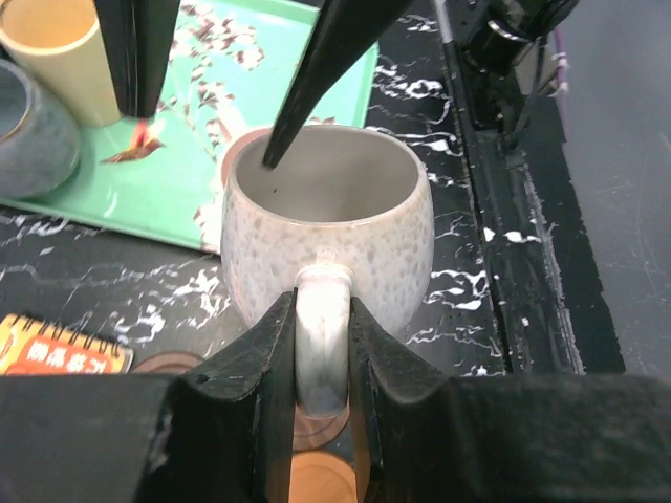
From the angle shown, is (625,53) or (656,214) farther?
(625,53)

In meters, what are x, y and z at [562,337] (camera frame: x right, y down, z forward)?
(0.232, 0.083, 0.403)

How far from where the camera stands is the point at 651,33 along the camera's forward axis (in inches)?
21.97

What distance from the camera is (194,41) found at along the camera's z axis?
0.445 meters

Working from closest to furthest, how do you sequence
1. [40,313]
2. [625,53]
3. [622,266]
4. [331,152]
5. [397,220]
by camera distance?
1. [397,220]
2. [331,152]
3. [40,313]
4. [622,266]
5. [625,53]

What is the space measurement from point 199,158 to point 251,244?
0.289 metres

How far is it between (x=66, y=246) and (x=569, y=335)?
1.583 feet

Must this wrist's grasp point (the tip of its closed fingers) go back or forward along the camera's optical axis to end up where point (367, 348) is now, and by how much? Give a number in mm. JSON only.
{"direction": "back", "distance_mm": 55}

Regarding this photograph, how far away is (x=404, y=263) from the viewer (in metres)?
0.151

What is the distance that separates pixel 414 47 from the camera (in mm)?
492

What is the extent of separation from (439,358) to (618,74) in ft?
1.480

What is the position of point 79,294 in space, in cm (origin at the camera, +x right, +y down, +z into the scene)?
(-21.6, 3.5, 35.4)

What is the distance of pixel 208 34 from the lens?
45.1 cm

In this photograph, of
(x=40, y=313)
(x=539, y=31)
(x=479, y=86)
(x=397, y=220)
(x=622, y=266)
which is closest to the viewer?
(x=397, y=220)

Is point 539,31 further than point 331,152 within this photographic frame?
Yes

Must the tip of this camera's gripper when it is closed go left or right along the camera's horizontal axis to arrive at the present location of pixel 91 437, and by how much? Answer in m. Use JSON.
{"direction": "left", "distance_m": 0.016}

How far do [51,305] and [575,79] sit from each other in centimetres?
63.1

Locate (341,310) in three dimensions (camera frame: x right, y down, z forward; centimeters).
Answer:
(0.4, 1.7, 12.3)

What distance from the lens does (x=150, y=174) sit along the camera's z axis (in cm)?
39.2

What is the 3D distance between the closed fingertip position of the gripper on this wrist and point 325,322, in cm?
3.0

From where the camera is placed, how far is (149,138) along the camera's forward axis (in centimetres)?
40.3

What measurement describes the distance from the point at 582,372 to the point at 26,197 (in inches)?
21.28

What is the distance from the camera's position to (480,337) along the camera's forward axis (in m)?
0.391

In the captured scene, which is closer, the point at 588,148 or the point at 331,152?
the point at 331,152

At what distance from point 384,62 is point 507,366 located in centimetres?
35.9

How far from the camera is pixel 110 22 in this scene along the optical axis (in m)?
0.104

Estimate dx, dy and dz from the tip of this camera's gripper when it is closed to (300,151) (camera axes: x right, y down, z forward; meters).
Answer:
(-0.011, -0.068, 0.045)
